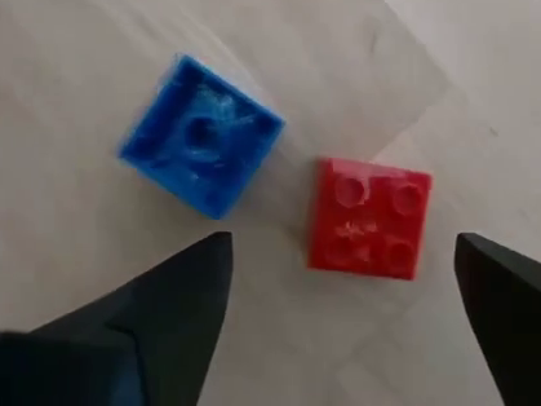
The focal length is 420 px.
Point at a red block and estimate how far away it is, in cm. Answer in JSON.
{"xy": [369, 220], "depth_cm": 11.8}
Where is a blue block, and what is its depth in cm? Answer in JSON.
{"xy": [200, 136], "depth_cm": 11.2}
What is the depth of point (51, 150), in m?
0.128
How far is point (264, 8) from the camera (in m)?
0.130
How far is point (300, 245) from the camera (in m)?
0.136
